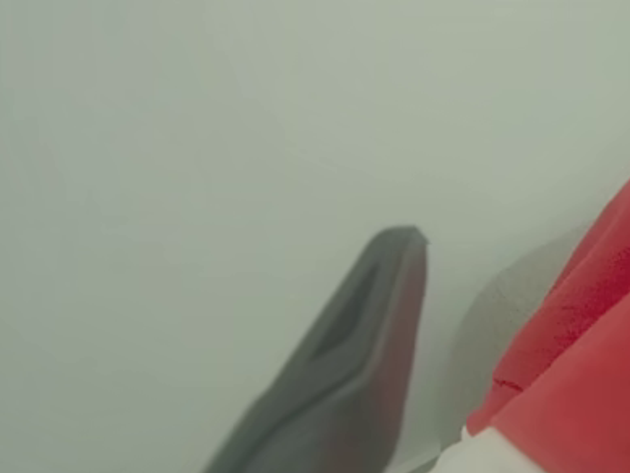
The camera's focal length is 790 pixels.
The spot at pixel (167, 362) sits 68.3 cm from the camera.
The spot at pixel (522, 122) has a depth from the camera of 76.3 cm.
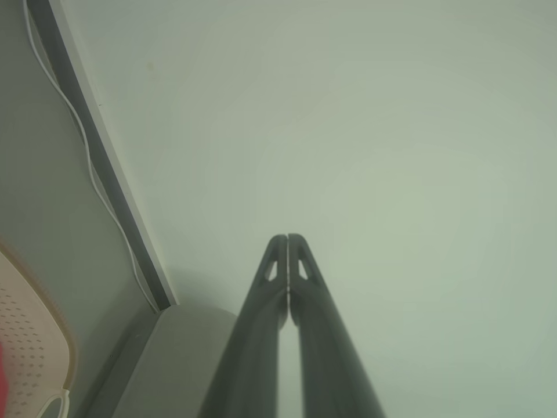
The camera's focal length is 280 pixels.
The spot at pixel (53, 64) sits 60.0 cm from the camera.
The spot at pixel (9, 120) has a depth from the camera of 51.0 cm.
